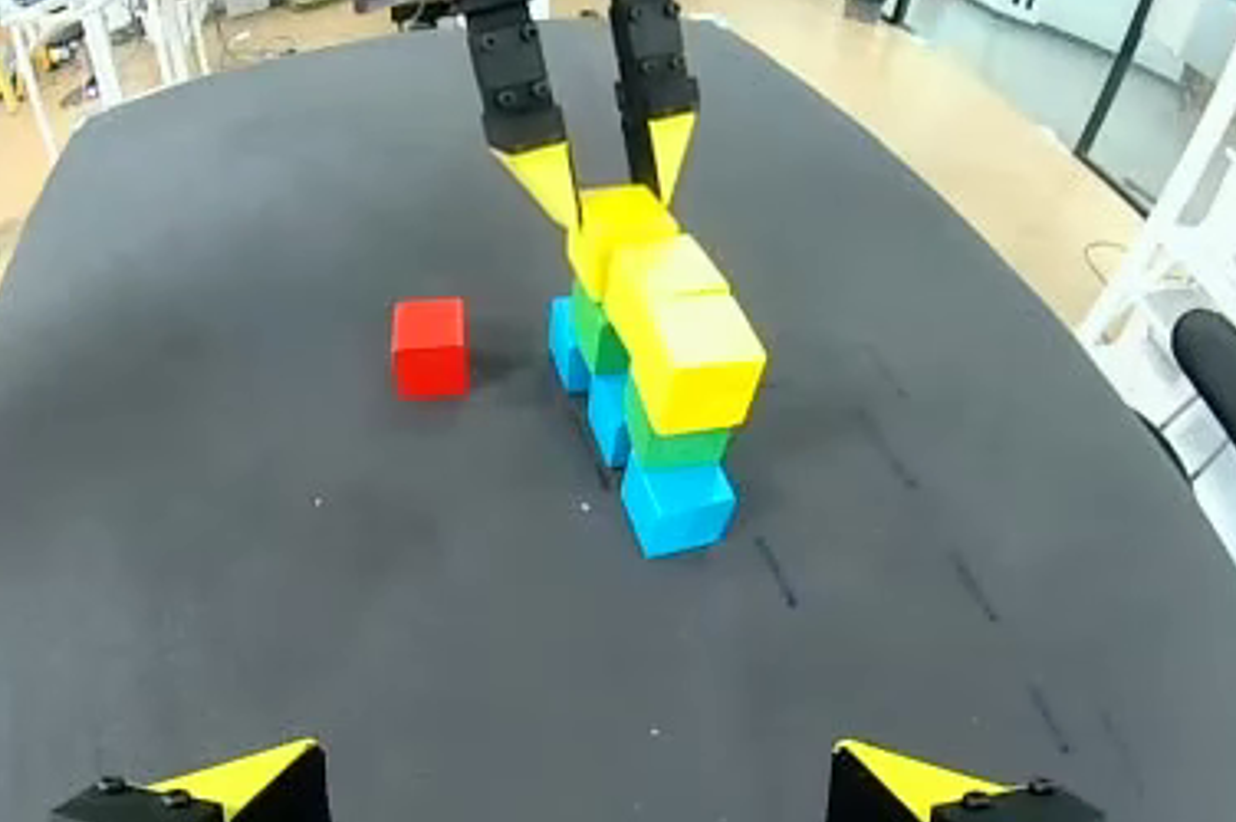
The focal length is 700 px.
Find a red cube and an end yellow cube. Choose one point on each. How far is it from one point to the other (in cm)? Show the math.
Red cube: at (432, 360), depth ≈ 27.4 cm
End yellow cube: at (622, 218), depth ≈ 22.8 cm
Gap across the image ≈ 8.7 cm
Depth gap = 27.4 - 22.8 = 4.6 cm
Distance = sqrt(gap across the image^2 + depth gap^2) = sqrt(8.7^2 + 4.6^2) = 9.8 cm
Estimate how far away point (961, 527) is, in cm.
27.9
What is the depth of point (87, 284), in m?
0.320
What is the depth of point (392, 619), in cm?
23.3
